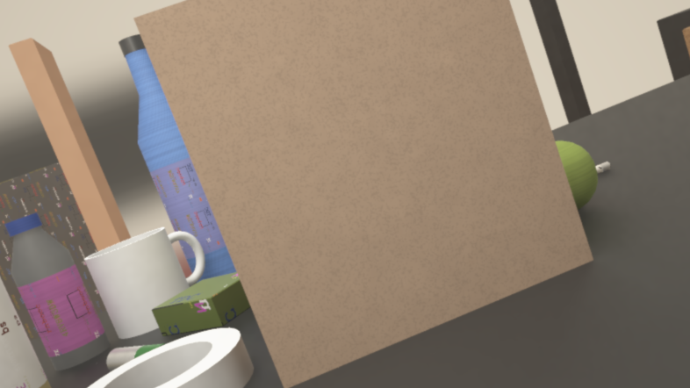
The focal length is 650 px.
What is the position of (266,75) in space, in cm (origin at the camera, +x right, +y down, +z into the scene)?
(-4.3, -6.5, 35.7)

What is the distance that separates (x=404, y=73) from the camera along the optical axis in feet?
1.20

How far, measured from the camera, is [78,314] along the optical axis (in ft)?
2.07

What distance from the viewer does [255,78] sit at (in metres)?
0.36

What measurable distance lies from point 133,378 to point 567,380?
301mm

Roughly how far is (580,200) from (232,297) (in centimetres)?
30.7

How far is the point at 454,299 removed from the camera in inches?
14.97

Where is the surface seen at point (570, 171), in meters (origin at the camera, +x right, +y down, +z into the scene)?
(0.168, -0.017, 0.481)

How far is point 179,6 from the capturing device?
0.35 meters

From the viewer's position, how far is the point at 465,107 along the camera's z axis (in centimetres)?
37.3

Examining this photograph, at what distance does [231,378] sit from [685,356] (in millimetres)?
252

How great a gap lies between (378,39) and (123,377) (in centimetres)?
28.0

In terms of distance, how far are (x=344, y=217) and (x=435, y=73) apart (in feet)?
0.32

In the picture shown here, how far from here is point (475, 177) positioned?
1.235 feet

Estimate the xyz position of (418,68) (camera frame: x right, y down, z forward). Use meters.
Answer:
(0.042, -0.071, 0.367)

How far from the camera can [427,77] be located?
36.8 cm

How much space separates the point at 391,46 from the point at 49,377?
0.47 m

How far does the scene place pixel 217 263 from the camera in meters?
0.76

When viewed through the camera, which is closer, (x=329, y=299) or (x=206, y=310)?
(x=329, y=299)
